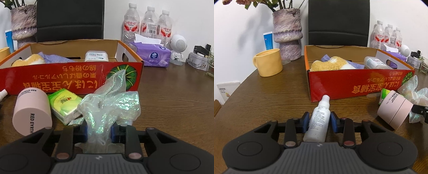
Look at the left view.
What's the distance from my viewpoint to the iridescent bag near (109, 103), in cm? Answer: Roughly 13.7 cm.
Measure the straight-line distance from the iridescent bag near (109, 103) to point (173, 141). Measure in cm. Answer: Roughly 8.3 cm.
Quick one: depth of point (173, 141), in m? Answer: Roughly 0.068 m.
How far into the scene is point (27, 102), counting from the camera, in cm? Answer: Roughly 12.9 cm.
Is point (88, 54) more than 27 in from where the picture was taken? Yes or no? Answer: No.
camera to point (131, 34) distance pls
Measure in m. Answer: Roughly 0.447 m.
